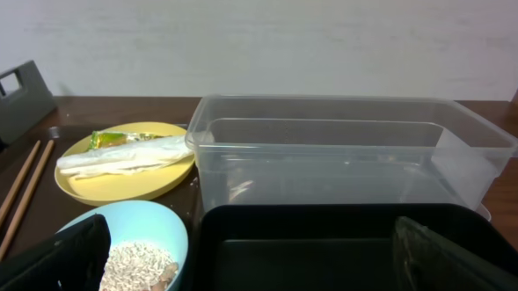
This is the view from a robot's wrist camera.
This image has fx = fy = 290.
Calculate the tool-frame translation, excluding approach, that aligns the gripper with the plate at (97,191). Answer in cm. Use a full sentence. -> The in-plane displacement from the gripper axis to the plate at (97,191) amounts to 18.9 cm left and 13.9 cm down.
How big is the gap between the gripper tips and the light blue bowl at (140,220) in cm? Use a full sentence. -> From the end effector fingertips to the light blue bowl it is 22.4 cm.
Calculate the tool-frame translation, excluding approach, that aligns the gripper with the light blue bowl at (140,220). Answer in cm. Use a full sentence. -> In the gripper's own frame, pointing the fingers straight at the light blue bowl at (140,220) calls for a shift of 10.7 cm left and 12.3 cm down.
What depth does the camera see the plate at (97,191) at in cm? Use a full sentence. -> The camera sees the plate at (97,191) at a depth of 35.6 cm.
